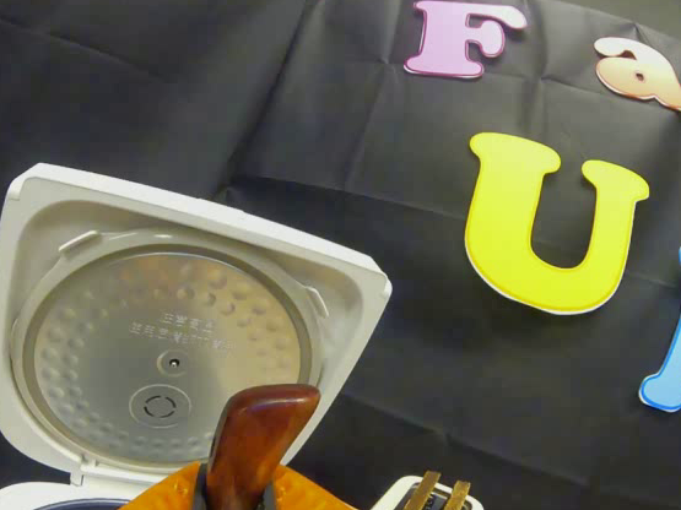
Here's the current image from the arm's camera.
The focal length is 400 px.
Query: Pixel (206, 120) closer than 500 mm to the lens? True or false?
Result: false
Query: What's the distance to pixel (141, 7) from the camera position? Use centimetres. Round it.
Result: 64 cm
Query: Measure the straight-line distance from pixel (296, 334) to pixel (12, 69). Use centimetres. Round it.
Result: 79 cm
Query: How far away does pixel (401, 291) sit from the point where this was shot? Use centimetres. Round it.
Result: 77 cm
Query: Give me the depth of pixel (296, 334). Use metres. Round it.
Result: 0.24 m
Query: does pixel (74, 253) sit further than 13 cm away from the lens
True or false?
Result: true
